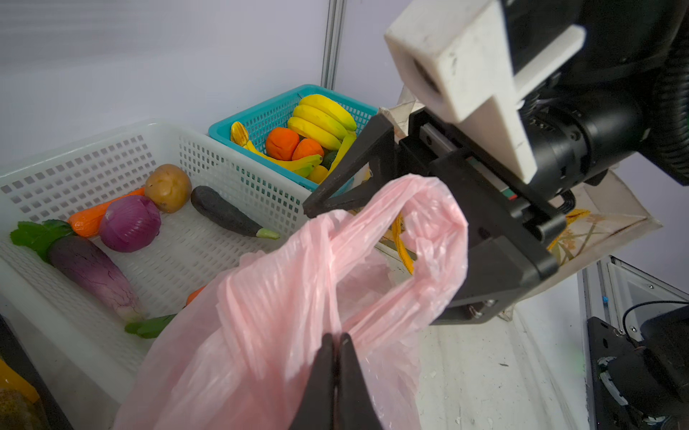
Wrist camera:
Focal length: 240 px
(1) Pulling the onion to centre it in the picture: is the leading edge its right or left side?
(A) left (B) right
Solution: (B)
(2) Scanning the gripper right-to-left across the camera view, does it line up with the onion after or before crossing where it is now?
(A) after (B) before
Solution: (A)
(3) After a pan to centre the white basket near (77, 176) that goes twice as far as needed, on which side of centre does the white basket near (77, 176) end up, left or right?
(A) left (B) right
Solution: (B)
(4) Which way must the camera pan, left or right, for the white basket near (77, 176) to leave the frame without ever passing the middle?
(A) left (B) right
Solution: (B)
